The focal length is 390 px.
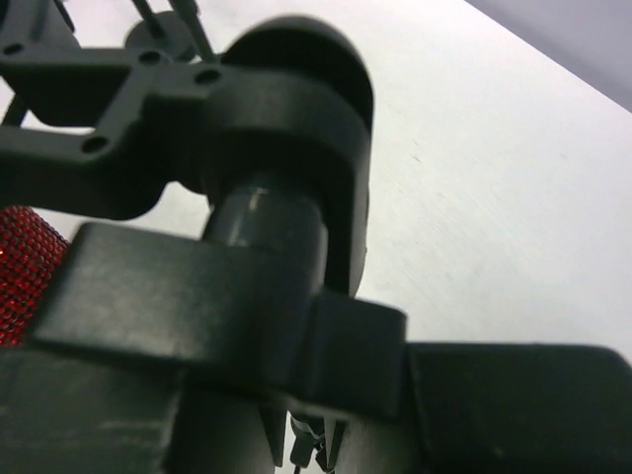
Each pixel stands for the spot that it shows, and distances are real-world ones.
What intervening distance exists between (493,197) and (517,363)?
1.259 feet

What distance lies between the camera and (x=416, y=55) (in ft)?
1.53

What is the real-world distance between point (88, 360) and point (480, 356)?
3.4cm

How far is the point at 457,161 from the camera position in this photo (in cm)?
40.1

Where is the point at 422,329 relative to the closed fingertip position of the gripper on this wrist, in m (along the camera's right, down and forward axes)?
(0.097, 0.063, 0.188)

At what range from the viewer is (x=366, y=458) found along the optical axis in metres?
0.05

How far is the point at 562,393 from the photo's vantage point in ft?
0.10

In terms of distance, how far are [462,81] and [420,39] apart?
84 mm

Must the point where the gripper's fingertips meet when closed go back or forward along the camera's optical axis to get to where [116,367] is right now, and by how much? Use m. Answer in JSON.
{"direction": "back", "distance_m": 0.117}

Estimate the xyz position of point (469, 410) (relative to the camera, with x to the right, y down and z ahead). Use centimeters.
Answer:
(1.2, 1.4, 3.1)

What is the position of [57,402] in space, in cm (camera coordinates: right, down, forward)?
(-2.1, 1.3, 3.1)

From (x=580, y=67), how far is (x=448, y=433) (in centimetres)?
53.4

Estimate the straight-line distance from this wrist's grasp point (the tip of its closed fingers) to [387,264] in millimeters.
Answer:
228

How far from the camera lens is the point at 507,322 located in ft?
1.08

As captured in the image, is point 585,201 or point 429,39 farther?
point 429,39

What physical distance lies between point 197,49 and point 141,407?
1.507 ft

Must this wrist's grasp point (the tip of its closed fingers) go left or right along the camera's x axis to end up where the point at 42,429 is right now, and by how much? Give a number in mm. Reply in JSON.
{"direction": "left", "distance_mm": 18}

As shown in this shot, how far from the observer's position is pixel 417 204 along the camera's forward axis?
38.7 cm

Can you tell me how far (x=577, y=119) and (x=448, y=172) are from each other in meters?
0.15

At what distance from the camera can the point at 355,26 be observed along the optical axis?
1.649 feet

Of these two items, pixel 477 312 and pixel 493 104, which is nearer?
pixel 477 312

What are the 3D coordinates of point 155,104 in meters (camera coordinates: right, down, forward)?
(-0.031, -0.026, 0.075)

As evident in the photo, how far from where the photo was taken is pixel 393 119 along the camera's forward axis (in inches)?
17.07

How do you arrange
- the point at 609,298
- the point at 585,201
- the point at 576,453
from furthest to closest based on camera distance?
1. the point at 585,201
2. the point at 609,298
3. the point at 576,453

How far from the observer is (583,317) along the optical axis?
0.32 meters

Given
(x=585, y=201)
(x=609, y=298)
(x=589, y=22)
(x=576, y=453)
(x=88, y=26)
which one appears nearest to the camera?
(x=576, y=453)

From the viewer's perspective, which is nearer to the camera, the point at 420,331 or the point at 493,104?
the point at 420,331
